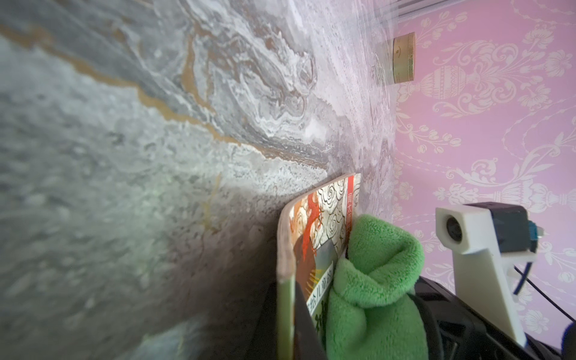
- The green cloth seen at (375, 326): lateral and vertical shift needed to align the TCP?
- Right by 59mm, then down by 54mm.
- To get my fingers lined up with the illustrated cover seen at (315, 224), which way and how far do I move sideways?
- Right by 20mm.
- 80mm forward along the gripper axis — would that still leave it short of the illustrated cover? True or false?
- False.
